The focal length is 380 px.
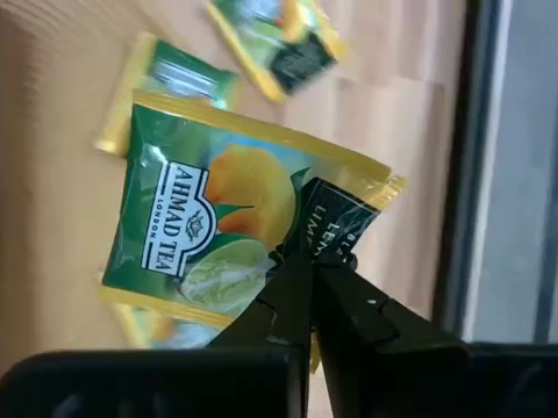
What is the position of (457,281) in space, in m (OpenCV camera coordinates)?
(0.135, 0.055, 0.284)

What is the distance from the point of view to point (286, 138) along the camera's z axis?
0.10 m

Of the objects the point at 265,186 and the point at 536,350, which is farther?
the point at 265,186

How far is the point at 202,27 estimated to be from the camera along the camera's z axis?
0.781ft

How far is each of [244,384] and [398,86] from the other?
0.914ft

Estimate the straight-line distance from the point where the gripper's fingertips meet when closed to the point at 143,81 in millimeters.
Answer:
179

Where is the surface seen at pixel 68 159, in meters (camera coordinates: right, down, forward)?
(-0.126, -0.030, 0.225)

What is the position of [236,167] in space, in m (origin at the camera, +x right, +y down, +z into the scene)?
(-0.011, -0.011, 0.098)

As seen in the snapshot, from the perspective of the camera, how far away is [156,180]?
0.320 ft

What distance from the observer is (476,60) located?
27.8 cm

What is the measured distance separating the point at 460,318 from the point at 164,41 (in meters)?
0.28

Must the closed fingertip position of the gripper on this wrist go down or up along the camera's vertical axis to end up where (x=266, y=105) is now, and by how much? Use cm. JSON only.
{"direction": "up", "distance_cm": 8.7}

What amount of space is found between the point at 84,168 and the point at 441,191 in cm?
25.1

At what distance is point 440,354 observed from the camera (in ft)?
0.12

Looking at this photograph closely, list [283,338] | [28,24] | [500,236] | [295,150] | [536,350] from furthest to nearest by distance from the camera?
[500,236]
[28,24]
[295,150]
[283,338]
[536,350]

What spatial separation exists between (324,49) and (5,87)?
19.6cm

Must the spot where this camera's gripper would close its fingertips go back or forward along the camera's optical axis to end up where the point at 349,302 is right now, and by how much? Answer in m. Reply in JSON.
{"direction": "back", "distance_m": 0.036}

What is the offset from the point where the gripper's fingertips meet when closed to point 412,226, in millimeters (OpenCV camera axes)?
(90, -4, 178)

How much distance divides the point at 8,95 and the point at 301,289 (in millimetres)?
223

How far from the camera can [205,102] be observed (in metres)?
0.23

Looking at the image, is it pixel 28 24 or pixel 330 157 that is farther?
pixel 28 24

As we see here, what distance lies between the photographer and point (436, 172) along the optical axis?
11.38 inches

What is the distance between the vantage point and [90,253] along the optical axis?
0.23 metres

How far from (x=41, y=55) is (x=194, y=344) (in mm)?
197

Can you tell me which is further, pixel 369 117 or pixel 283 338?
pixel 369 117

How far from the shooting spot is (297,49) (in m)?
0.25

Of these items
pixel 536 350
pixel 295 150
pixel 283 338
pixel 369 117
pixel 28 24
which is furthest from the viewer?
pixel 369 117
